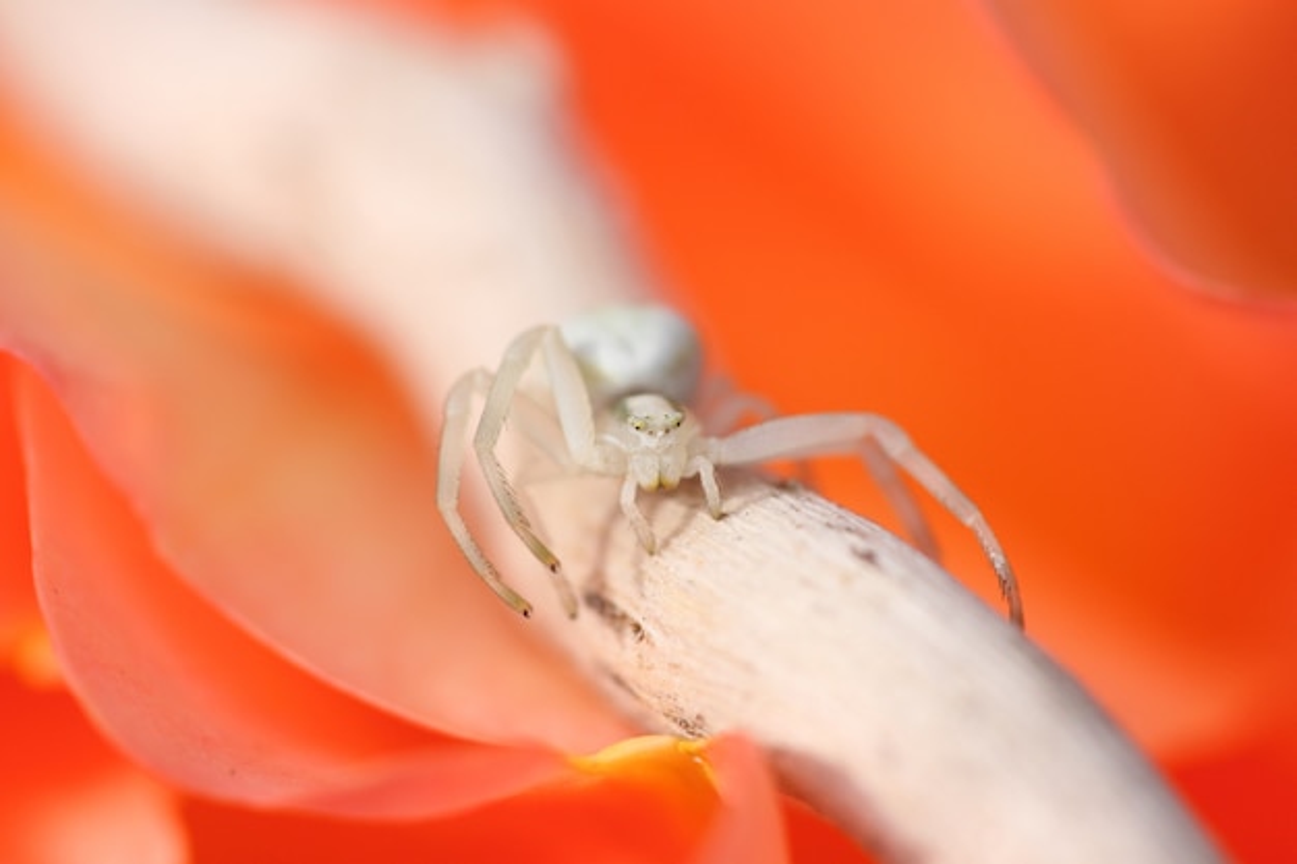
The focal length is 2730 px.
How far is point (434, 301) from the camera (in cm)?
10.2
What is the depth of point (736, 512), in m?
0.08
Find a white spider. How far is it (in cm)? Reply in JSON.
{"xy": [653, 436], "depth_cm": 8.0}
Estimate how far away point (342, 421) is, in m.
0.10
